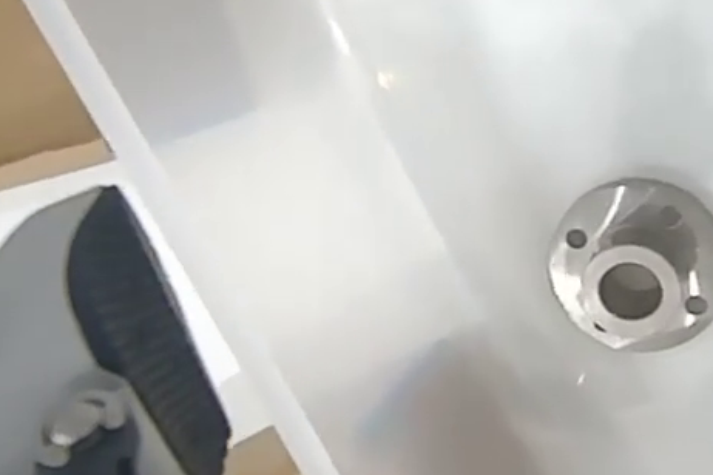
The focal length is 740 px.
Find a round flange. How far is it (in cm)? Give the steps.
Position in the image: (635, 256)
Endpoints: (638, 178), (638, 349)
Apparent size = 349 - 178 = 171 px
Real size ~ 5.3 cm
Distance = focal length * real size / apparent size = 740 * 5.3 / 171 = 22.9 cm
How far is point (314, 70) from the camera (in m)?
0.240
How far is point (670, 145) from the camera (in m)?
0.219
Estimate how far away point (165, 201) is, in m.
0.175
